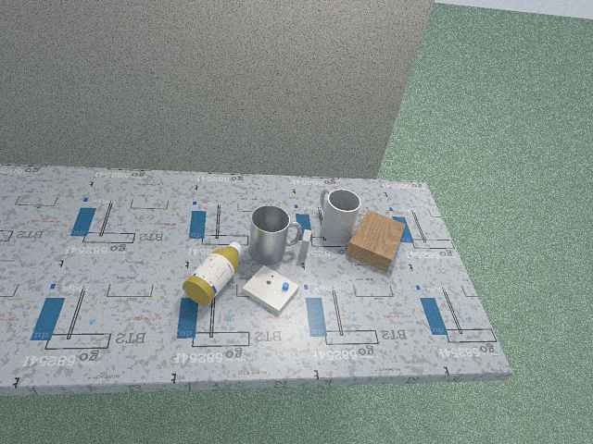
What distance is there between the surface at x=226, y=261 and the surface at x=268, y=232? 92mm
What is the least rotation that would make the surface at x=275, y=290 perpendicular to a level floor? 90°
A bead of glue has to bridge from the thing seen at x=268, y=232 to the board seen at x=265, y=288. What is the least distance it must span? 9mm
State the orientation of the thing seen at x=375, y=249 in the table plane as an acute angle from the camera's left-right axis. 65°
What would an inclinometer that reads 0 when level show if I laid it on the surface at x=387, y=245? 14°
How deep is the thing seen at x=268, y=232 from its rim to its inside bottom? 90mm
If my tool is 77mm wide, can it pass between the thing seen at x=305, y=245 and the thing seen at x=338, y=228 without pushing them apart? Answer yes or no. no
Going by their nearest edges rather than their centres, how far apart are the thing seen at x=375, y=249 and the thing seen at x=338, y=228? 6mm
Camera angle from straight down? 45°
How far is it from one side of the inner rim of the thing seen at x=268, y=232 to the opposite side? 71mm
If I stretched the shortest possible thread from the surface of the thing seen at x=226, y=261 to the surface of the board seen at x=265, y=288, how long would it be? 28mm
